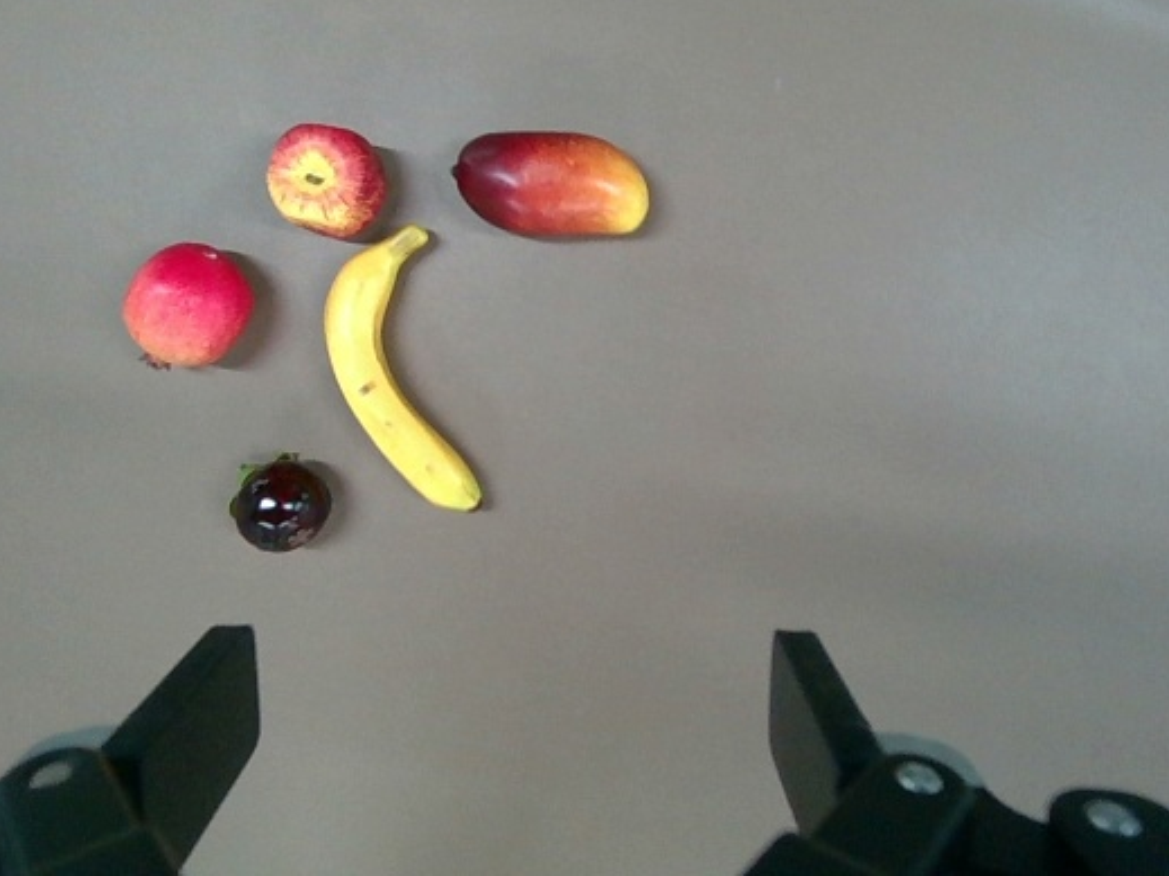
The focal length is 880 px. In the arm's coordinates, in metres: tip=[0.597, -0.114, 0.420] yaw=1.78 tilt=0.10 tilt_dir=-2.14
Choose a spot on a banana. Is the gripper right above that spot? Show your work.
Banana: at (359, 300)
Going straight down, the gripper lands at: (598, 424)
Offset right in the picture ≈ -0.152 m
Offset up in the picture ≈ 0.085 m
Picture right, in the arm's axes = (cos(yaw), sin(yaw)) = (cos(1.78), sin(1.78)) = (-0.208, 0.978)
Picture up, in the arm's axes = (-sin(yaw), cos(yaw)) = (-0.978, -0.208)
Move = offset right * picture right + offset up * picture up = -0.152 * (-0.208, 0.978) + 0.085 * (-0.978, -0.208) = (-0.052, -0.166) m
Goal = tip + move = (0.597, -0.114) + (-0.052, -0.166) = (0.545, -0.280) m
Distance to move = sqrt((-0.052)^2 + (-0.166)^2) = 0.174 m
Lined up (within 0.02 m)? 0.174 >= 0.02, so no
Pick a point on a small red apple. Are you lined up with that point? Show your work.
Small red apple: at (327, 176)
Going straight down, the gripper lands at: (598, 424)
Offset right in the picture ≈ -0.161 m
Offset up in the picture ≈ 0.160 m
Picture right, in the arm's axes = (cos(yaw), sin(yaw)) = (cos(1.78), sin(1.78)) = (-0.208, 0.978)
Picture up, in the arm's axes = (-sin(yaw), cos(yaw)) = (-0.978, -0.208)
Move = offset right * picture right + offset up * picture up = -0.161 * (-0.208, 0.978) + 0.160 * (-0.978, -0.208) = (-0.123, -0.191) m
Goal = tip + move = (0.597, -0.114) + (-0.123, -0.191) = (0.474, -0.305) m
Distance to move = sqrt((-0.123)^2 + (-0.191)^2) = 0.227 m
Lined up (within 0.02 m)? 0.227 >= 0.02, so no
